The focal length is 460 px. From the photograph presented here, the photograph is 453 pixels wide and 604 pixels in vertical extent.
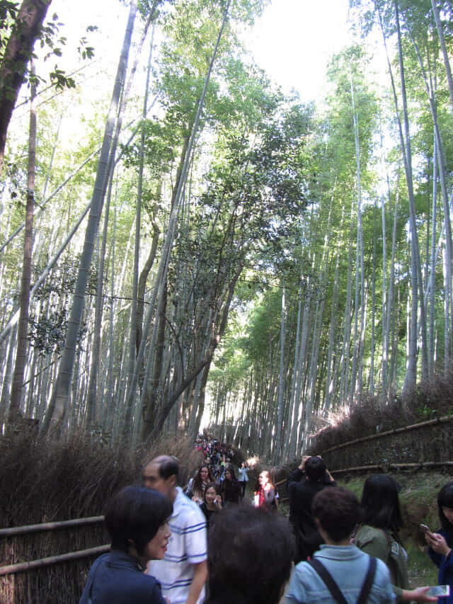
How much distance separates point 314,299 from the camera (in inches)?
358

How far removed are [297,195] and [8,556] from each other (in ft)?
18.6

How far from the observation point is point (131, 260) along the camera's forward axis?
1347 cm

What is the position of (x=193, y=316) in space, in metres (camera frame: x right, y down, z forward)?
(-0.52, 0.24, 7.36)

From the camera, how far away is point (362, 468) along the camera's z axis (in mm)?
5984

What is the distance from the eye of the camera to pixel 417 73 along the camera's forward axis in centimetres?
705

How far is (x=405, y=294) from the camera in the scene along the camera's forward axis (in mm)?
13117

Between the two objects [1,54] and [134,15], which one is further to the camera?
[134,15]

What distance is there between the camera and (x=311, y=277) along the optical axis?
757 centimetres

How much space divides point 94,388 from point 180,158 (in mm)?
4484

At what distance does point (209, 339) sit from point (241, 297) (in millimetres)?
1254

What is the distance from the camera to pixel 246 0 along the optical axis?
6.92 m

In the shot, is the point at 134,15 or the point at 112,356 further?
the point at 112,356

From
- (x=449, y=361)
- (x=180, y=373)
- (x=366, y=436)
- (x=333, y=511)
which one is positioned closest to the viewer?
(x=333, y=511)

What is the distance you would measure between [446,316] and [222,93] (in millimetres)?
4979

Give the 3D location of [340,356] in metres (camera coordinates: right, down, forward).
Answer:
(3.57, 1.71, 14.52)

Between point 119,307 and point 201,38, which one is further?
point 119,307

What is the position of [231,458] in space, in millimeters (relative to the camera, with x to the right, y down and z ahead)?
(163, 4804, 14211)

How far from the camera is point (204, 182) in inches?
327

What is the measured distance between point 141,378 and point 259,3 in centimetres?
612

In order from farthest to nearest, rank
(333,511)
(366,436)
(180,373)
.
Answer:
(180,373), (366,436), (333,511)

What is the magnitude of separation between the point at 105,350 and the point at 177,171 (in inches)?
254

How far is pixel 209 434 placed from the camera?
26.5 m
